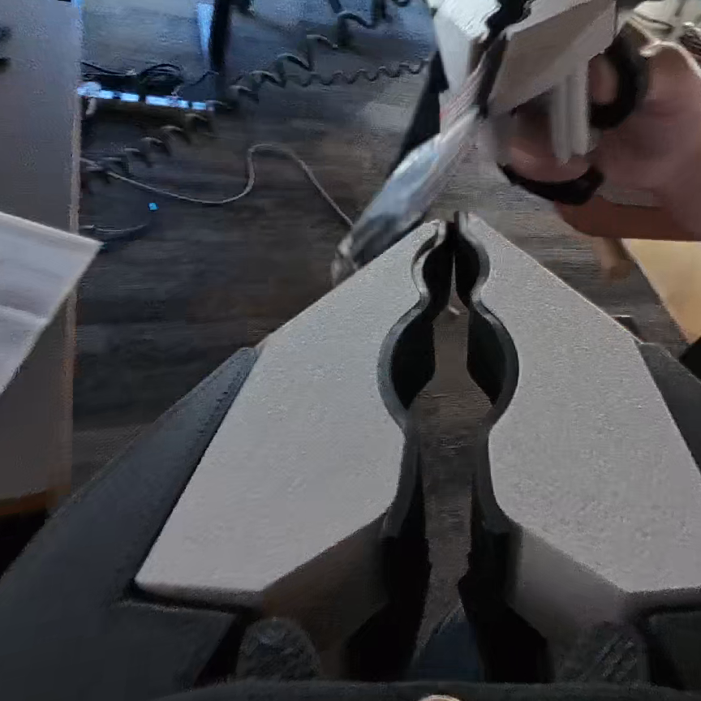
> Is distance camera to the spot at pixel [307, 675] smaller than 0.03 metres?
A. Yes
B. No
B
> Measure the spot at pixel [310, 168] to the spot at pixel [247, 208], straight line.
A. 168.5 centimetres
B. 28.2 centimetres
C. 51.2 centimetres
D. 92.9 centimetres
B
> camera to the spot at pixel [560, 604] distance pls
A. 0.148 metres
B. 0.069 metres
B
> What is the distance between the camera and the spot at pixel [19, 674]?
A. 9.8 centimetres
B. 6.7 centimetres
B
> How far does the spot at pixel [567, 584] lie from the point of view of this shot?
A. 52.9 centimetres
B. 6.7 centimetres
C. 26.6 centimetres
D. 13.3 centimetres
B
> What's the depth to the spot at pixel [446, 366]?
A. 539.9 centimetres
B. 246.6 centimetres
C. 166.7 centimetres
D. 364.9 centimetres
C
